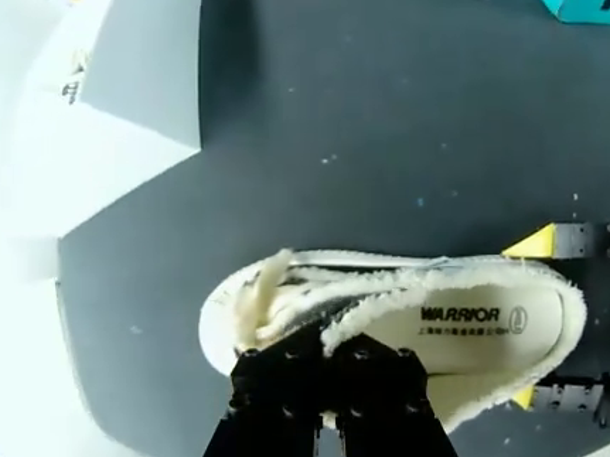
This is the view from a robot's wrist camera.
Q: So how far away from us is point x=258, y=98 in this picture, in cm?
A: About 25.2 centimeters.
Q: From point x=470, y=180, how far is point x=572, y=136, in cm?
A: Somewhere around 10.2 centimeters.
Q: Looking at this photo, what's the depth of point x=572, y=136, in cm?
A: That's 15.4 centimeters.
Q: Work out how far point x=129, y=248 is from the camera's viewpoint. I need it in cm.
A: 30.1 centimeters, roughly.
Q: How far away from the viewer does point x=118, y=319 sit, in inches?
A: Approximately 12.1 inches.
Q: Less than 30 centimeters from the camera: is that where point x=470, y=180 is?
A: Yes.
